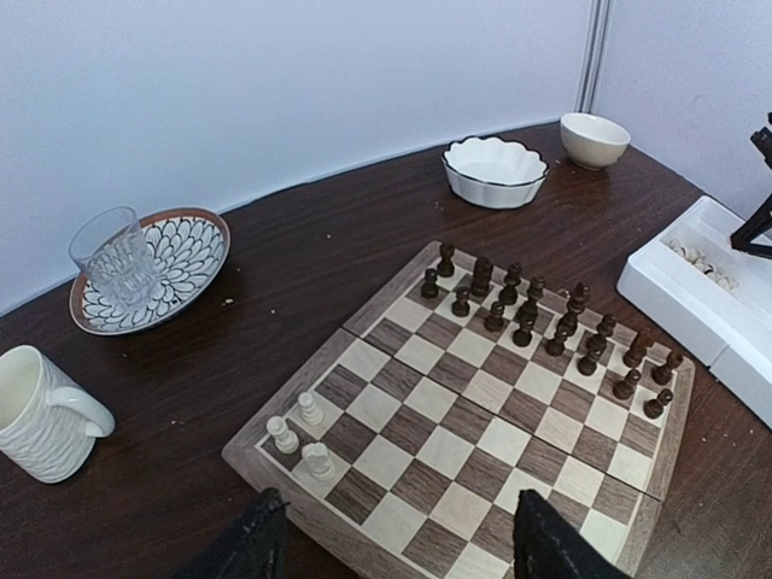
The small white cup at (52,421), the cream-white pawn at (285,439): which is nearer to the fingertips? Use a full sentence. Answer: Weighing the small white cup at (52,421) against the cream-white pawn at (285,439), the one closer to the hand is the cream-white pawn.
